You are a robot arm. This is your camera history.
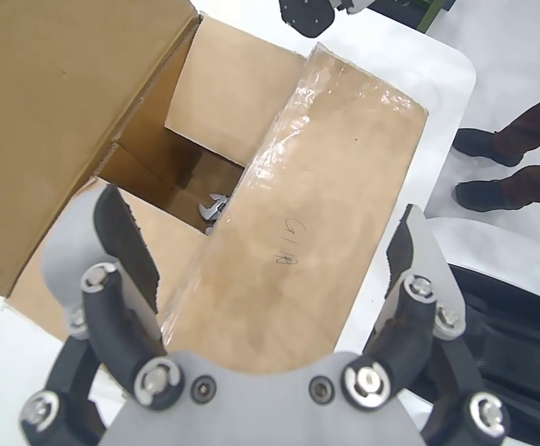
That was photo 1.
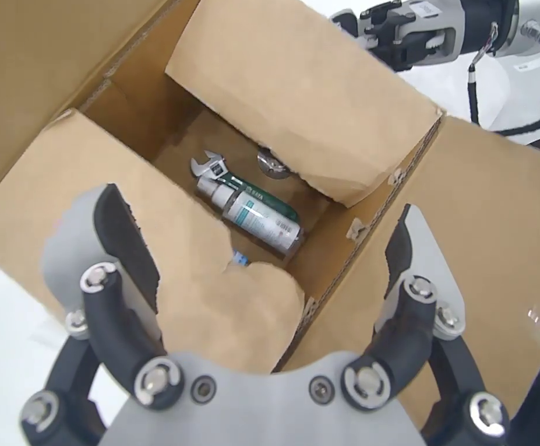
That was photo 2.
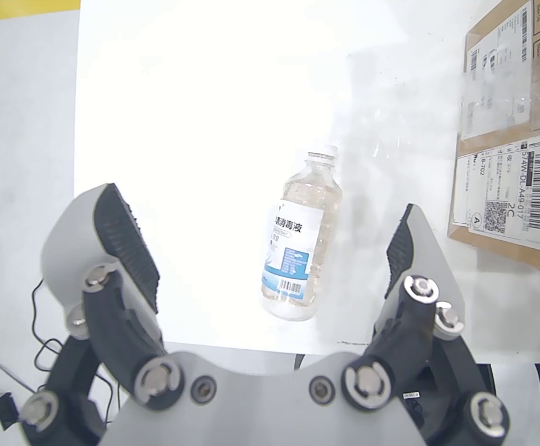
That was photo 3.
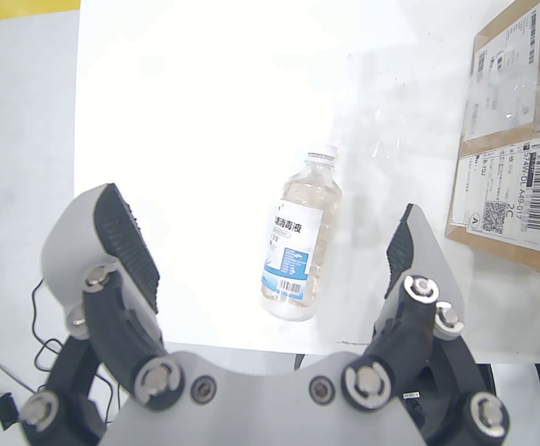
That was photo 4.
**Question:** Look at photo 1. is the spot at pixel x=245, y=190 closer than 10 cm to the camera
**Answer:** no

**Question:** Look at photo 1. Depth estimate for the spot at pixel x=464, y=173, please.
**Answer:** About 105.6 cm.

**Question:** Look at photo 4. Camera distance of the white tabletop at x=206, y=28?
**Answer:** 31.8 cm or so.

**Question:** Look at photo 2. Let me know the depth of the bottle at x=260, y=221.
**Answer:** The camera is 31.5 cm from the bottle at x=260, y=221.

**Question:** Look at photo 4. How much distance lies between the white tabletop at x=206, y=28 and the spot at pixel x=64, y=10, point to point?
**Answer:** It's about 107.7 cm.

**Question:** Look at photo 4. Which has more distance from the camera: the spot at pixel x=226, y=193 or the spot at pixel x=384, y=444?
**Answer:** It would be the spot at pixel x=226, y=193.

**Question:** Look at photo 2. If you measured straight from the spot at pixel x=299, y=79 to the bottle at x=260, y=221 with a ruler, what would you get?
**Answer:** Roughly 15.3 cm in a straight line.

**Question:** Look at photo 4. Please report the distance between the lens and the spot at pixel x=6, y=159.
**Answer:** Around 98.7 cm.

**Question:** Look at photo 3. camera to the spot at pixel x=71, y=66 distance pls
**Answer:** Estimated at 93.4 cm.

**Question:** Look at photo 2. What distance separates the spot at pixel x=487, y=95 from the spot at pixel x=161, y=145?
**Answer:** About 49.0 cm.

